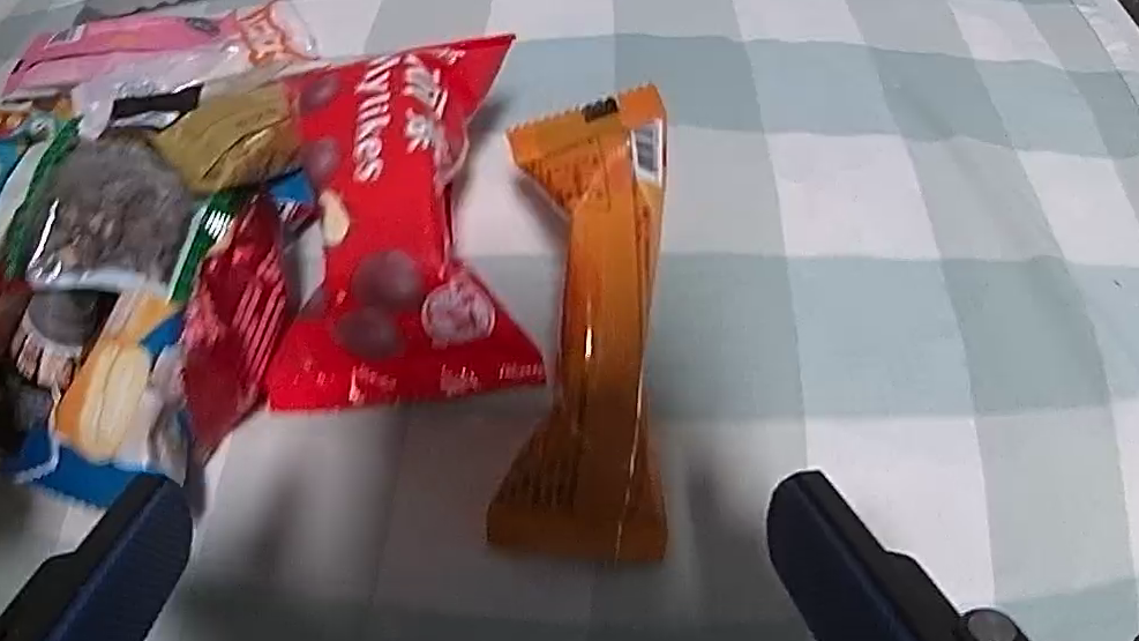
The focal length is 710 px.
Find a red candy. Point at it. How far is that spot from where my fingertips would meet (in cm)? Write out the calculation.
Where the fingertips would meet: at (482, 460), depth: about 12.9 cm
Red candy: at (401, 317), depth: about 17.3 cm
Forward = object depth - fingertip depth = 17.3 - 12.9 = 4.4 cm
Right of the fingertips: about -2.0 cm
Down from the fingertips: about -2.4 cm
Straight-line distance = sqrt(forward^2 + right^2 + down^2) = sqrt(4.4^2 + (-2.0)^2 + (-2.4)^2) = 5.4 cm
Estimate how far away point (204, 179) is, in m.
0.202
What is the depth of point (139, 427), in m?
0.162
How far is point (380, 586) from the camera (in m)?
0.161
